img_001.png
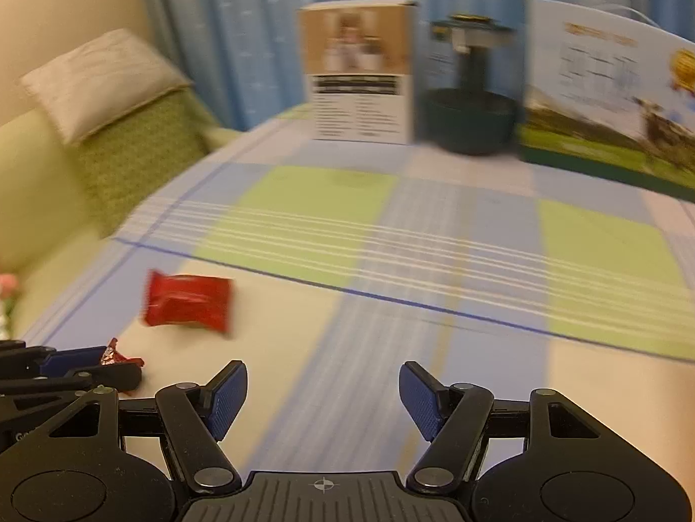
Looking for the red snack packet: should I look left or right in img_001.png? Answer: left
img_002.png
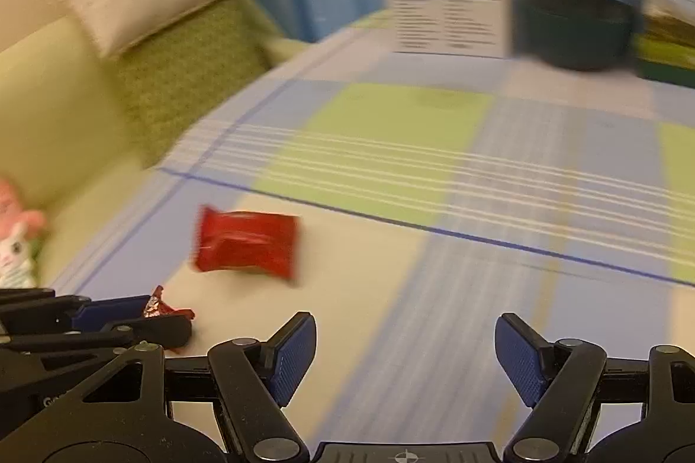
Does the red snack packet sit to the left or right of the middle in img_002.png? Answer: left
